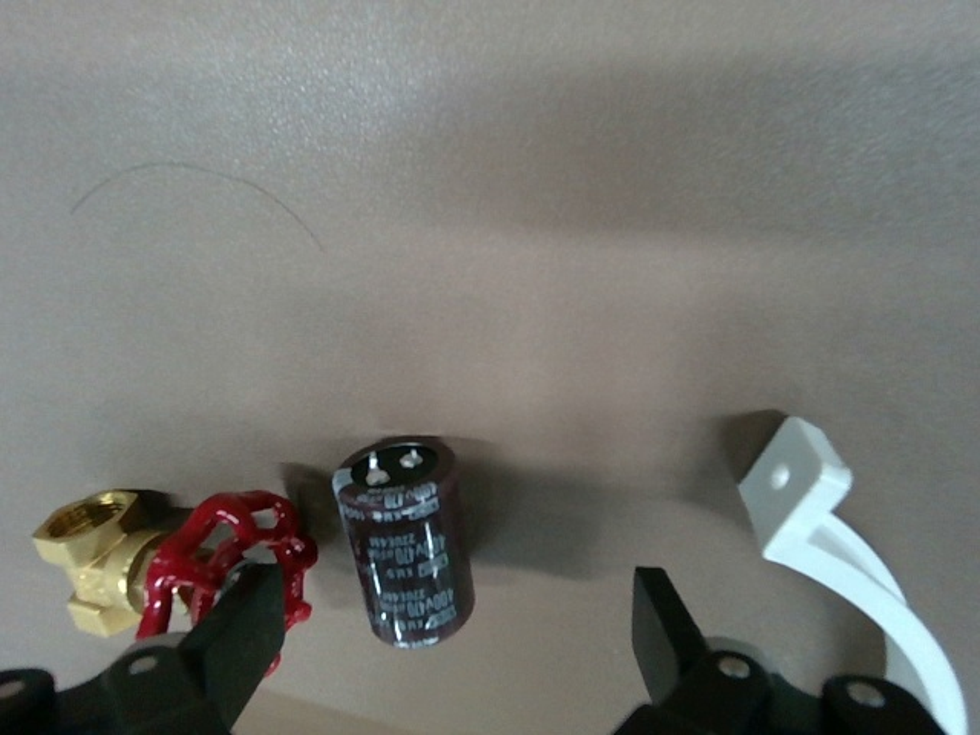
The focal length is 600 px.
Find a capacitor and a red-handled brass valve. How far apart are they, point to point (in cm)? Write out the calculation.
Capacitor: pixel (403, 539), depth ≈ 13.6 cm
Red-handled brass valve: pixel (176, 561), depth ≈ 13.4 cm
Offset across the image ≈ 5.1 cm
Depth offset = 13.6 − 13.4 = 0.2 cm
Straight-line distance = √(offset across the image² + depth offset²) = √(5.1² + 0.2²) = 5.1 cm
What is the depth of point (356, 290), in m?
0.144
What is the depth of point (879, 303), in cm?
13.1
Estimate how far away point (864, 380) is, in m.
0.137
